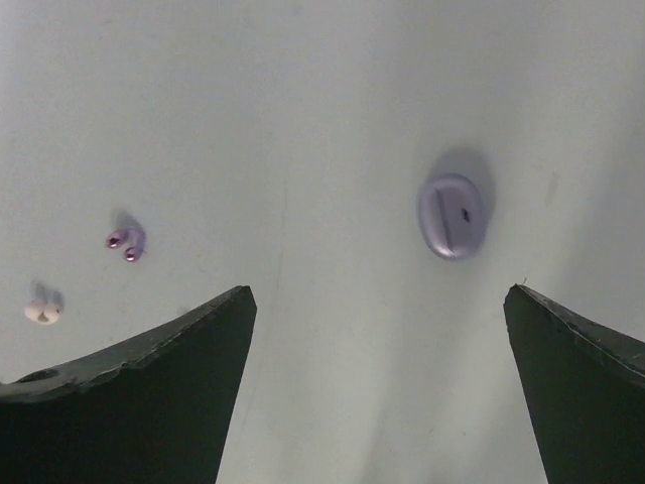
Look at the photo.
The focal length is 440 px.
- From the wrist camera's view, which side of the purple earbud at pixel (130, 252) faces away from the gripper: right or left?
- Left.
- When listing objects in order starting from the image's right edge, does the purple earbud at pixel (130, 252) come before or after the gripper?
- After.
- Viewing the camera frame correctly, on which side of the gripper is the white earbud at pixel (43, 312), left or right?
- Left.
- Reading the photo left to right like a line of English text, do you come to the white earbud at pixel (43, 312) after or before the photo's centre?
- Before.
